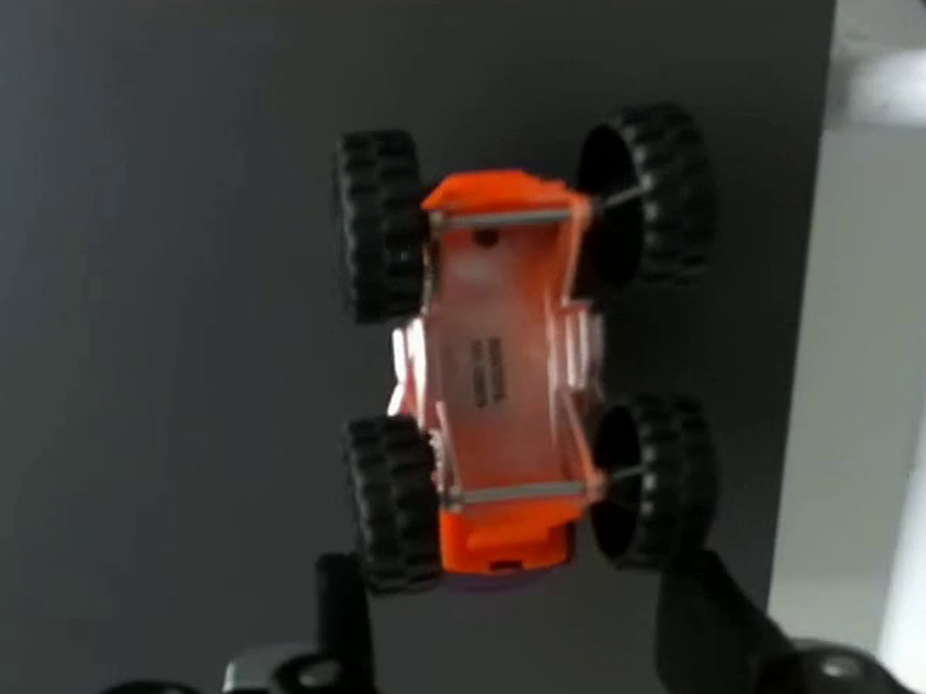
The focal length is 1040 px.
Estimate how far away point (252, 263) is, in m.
0.190
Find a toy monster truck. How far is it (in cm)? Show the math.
Pixel: (497, 452)
Opposite edges: (525, 173), (538, 569)
Size in the image = √((538 - 525)² + (569 - 173)²) = 396 px
Real size ≈ 5.8 cm
Depth = focal length × real size / size in the image = 1040 × 5.8 / 396 = 15.2 cm
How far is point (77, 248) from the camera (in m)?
0.192
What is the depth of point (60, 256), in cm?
19.3
